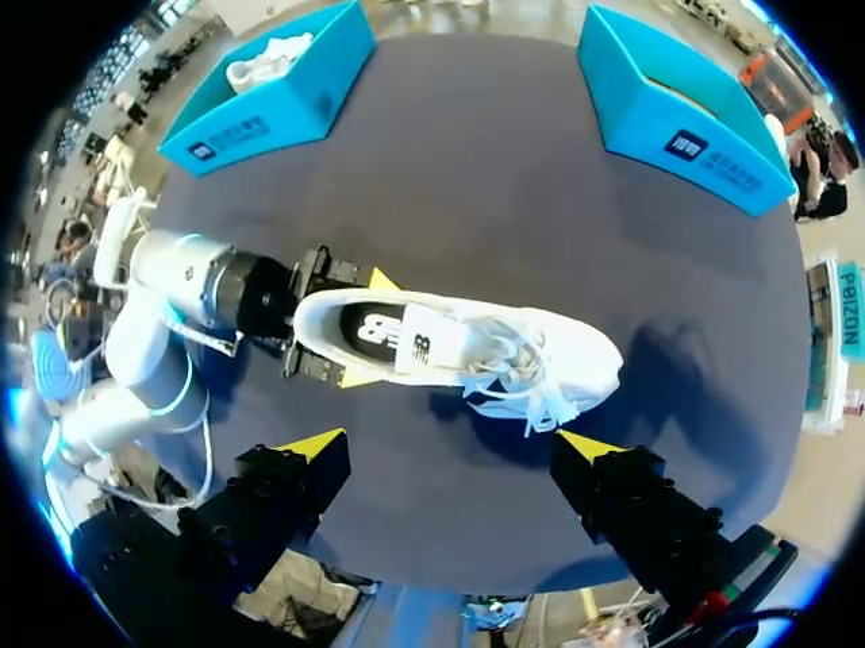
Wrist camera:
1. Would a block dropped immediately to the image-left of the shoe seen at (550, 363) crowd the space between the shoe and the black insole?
yes
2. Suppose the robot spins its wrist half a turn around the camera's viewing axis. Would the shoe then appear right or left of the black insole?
left
